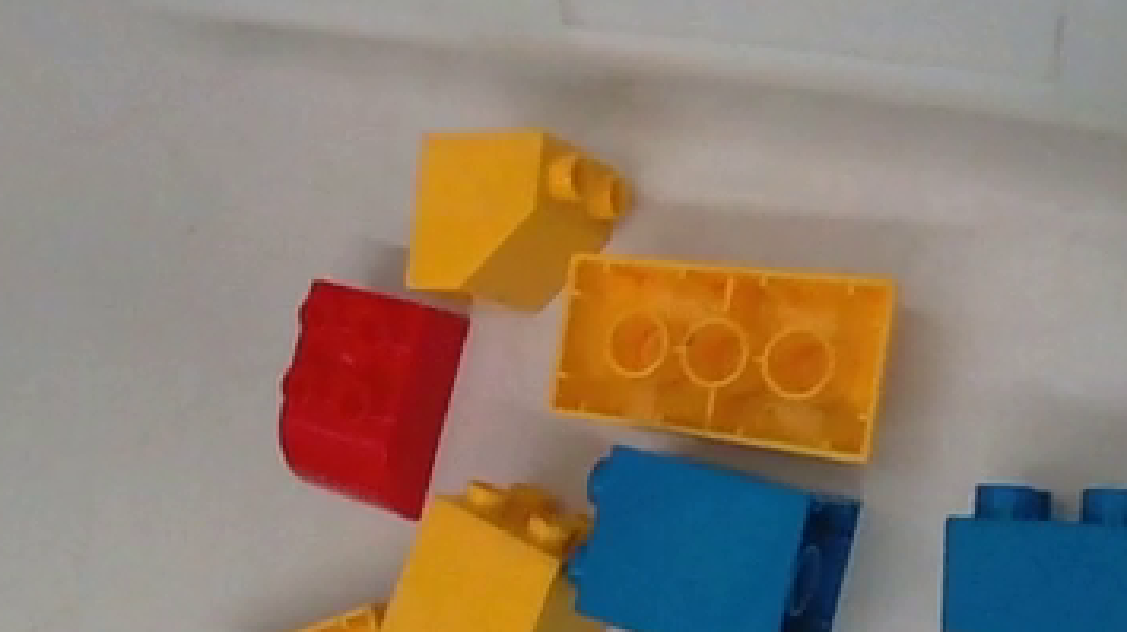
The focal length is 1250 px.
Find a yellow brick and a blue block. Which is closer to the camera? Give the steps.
Yellow brick: at (500, 214), depth ≈ 24.2 cm
Blue block: at (712, 557), depth ≈ 21.4 cm
Comparison: 21.4 < 24.2
Closer to the camera: blue block
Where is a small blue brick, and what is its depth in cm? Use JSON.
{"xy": [1055, 570], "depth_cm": 18.7}
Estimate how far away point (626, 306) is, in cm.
24.1
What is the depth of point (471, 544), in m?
0.239
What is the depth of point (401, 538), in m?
0.285
